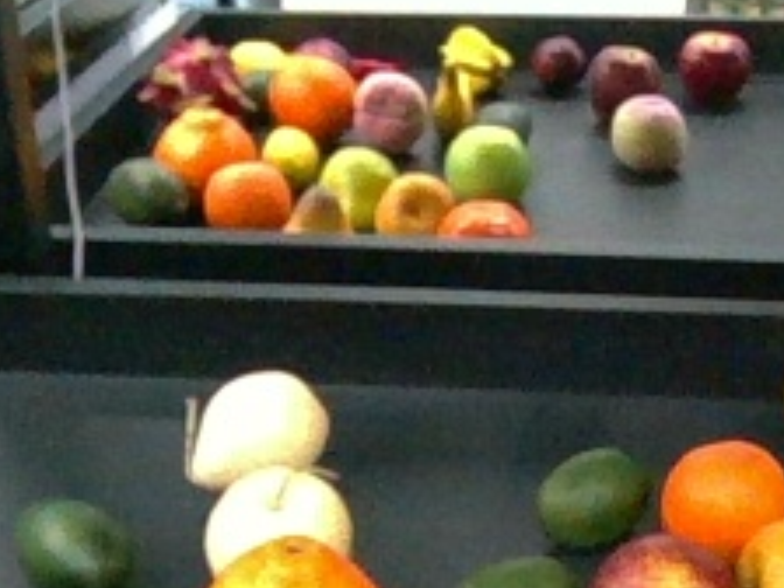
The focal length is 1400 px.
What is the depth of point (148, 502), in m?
0.928
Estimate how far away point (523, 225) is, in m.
1.191
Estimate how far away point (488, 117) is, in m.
1.515
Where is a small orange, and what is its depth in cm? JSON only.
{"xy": [250, 197], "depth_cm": 126.3}
